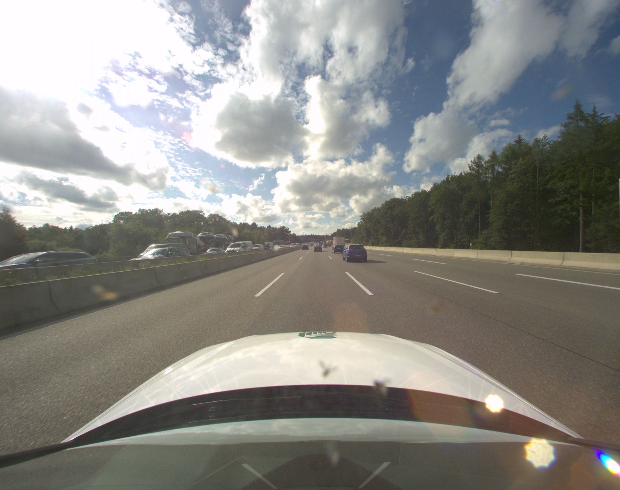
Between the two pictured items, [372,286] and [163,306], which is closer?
[163,306]

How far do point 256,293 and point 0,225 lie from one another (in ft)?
127

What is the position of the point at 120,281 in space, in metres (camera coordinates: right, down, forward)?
(-6.18, 1.20, 7.41)

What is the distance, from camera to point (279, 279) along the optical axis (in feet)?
34.5

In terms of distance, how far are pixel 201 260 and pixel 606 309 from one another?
15327 mm

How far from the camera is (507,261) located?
16901mm

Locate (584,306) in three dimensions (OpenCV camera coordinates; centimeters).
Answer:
(620, 142, 531)

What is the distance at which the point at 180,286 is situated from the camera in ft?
29.6

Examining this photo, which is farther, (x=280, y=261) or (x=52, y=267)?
(x=280, y=261)

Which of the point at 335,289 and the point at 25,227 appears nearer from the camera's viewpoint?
the point at 335,289

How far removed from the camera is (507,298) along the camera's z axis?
243 inches

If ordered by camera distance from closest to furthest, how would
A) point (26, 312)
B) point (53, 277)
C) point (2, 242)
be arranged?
1. point (26, 312)
2. point (53, 277)
3. point (2, 242)

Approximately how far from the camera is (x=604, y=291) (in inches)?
264

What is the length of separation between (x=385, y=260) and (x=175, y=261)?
16560mm

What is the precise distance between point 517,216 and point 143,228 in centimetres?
7571

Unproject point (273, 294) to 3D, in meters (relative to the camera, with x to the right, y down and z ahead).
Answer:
(-1.29, 1.56, 7.21)

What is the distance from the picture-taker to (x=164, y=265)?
9657 millimetres

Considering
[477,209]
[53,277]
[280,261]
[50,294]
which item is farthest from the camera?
[477,209]

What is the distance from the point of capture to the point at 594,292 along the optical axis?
672 cm

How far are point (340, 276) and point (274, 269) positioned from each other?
5363 mm

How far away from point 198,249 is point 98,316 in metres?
29.2

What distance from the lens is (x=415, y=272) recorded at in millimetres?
12182

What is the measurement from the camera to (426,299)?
20.3ft
